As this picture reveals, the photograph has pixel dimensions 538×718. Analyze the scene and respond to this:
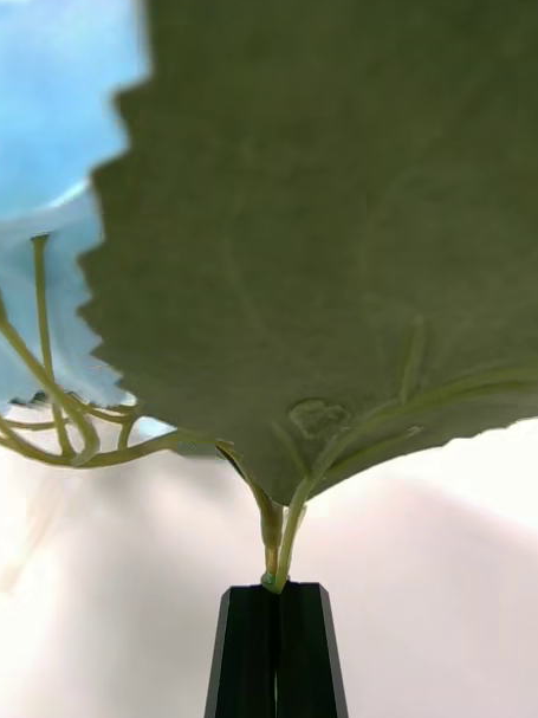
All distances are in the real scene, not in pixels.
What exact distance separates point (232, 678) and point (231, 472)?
241mm

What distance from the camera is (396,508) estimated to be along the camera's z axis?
0.889ft

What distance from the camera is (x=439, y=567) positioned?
0.835ft

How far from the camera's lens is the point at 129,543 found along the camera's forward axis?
337 mm

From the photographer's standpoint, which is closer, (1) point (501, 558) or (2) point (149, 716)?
(1) point (501, 558)

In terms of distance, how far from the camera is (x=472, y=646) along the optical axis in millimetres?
239

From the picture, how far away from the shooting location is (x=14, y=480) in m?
0.398

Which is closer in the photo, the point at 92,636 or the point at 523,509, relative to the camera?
the point at 523,509

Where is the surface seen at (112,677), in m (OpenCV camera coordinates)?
(-0.109, 0.222, 0.316)

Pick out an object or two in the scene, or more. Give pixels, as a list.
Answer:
- big serrated leaf (344, 225)

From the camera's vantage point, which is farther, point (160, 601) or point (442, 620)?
point (160, 601)

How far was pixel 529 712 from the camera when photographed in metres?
0.224

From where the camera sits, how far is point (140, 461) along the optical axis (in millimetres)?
350

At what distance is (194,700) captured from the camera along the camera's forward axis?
0.290 meters

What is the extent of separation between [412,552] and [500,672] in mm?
68

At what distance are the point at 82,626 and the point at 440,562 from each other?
0.857 ft

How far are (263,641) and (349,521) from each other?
0.676 ft

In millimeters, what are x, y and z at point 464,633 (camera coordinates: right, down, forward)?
(104, 146, 242)
